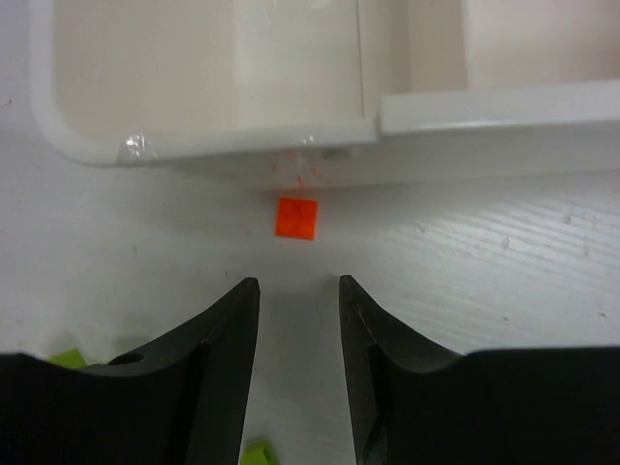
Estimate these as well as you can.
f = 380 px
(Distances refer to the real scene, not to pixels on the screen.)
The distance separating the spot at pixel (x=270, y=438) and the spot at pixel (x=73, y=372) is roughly 5.4 inches.
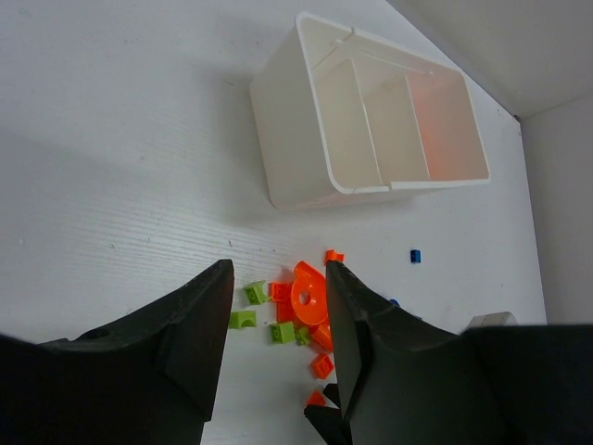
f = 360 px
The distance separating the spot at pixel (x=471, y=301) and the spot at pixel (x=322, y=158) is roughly 15.2 inches.
